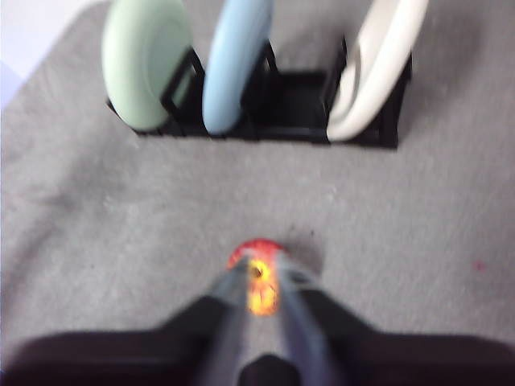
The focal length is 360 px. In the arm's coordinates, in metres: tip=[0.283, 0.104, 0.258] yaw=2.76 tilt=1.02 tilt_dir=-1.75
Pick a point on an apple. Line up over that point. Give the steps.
Apple: at (256, 252)
Spot straight below the gripper: (346, 373)
Error right in the picture ≈ -0.064 m
Error up in the picture ≈ 0.095 m
Picture right, in the arm's axes = (cos(yaw), sin(yaw)) = (cos(2.76), sin(2.76)) = (-0.928, 0.372)
Picture up, in the arm's axes = (-sin(yaw), cos(yaw)) = (-0.372, -0.928)
Move = error right × picture right + error up × picture up = -0.064 × (-0.928, 0.372) + 0.095 × (-0.372, -0.928) = (0.024, -0.112) m
Target = tip + move = (0.283, 0.104) + (0.024, -0.112) = (0.307, -0.008) m
Length of the move = √(0.024² + (-0.112)²) = 0.115 m
Lined up before the move (within 0.02 m)? 0.115 ≥ 0.02, so no
